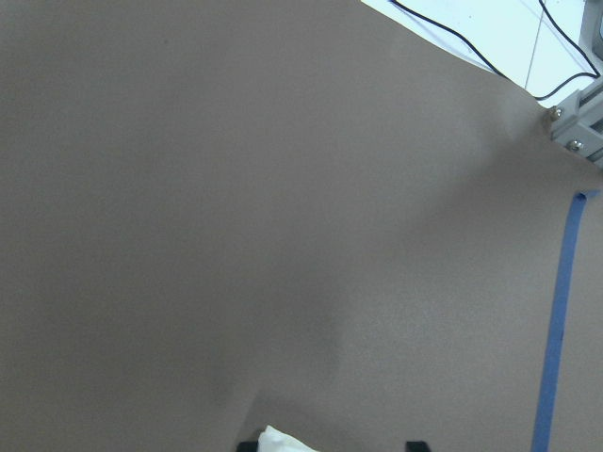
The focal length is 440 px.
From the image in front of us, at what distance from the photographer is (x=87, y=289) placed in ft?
0.63

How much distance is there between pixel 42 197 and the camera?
0.20 meters

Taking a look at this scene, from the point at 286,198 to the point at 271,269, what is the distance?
4.2cm

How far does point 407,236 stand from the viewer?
250mm

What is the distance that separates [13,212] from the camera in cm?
19.6

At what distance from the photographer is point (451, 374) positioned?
22.7 centimetres

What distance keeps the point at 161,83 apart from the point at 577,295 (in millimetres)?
276

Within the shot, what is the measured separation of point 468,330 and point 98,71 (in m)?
0.24

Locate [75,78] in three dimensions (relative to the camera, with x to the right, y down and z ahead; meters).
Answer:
(-0.118, -0.078, 0.228)

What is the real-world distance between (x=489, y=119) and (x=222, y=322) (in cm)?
22.9

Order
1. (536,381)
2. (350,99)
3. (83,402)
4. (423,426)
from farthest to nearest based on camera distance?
(350,99) > (536,381) > (423,426) > (83,402)

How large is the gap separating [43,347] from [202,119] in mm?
135

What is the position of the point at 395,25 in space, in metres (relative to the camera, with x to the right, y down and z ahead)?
(0.067, -0.145, 0.312)

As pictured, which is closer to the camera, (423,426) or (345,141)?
(423,426)

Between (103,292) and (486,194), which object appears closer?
(103,292)

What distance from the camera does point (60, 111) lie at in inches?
8.62

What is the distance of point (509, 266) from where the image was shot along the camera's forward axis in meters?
0.26

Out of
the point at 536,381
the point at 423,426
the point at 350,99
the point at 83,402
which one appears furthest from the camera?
the point at 350,99

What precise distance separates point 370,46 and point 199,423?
0.825 feet

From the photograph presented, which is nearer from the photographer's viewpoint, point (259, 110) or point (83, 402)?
point (83, 402)

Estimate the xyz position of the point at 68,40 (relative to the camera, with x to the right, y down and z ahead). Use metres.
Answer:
(-0.126, -0.102, 0.235)

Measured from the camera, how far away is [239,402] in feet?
0.64

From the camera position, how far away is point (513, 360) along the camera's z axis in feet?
0.79
